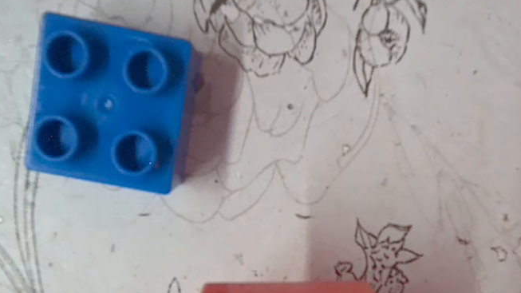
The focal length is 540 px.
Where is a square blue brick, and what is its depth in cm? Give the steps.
Position in the image: (113, 74)
Edges: (36, 90), (185, 117)
Size in the image = √((185 − 36)² + (117 − 90)²) = 151 px
Physical size ≈ 3.1 cm
Distance = focal length × physical size / size in the image = 540 × 3.1 / 151 = 11.1 cm
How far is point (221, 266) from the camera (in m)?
0.139
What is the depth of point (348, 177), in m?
0.138
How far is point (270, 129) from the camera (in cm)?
13.5
